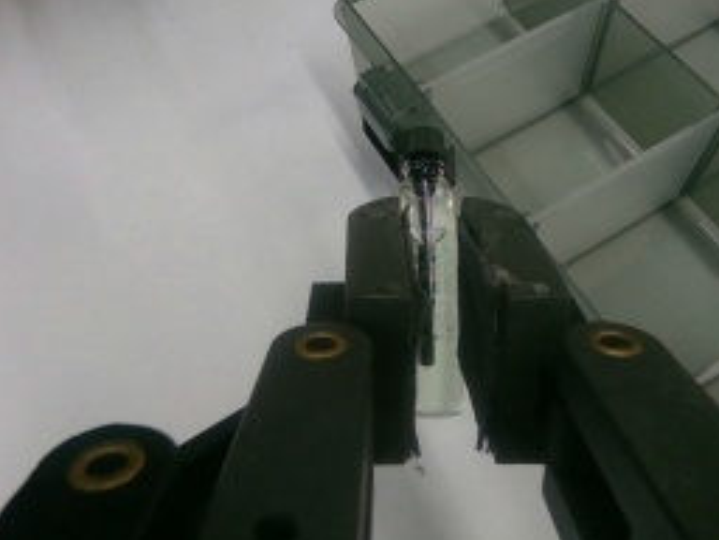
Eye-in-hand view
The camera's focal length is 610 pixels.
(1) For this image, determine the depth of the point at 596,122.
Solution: I'd say 19.8 cm.
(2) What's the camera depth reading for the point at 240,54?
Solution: 23.4 cm, roughly.
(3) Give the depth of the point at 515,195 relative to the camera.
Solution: Looks like 19.1 cm.
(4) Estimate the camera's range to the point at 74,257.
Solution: 20.5 cm, roughly.
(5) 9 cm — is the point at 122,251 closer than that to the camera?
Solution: no
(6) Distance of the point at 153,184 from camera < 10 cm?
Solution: no
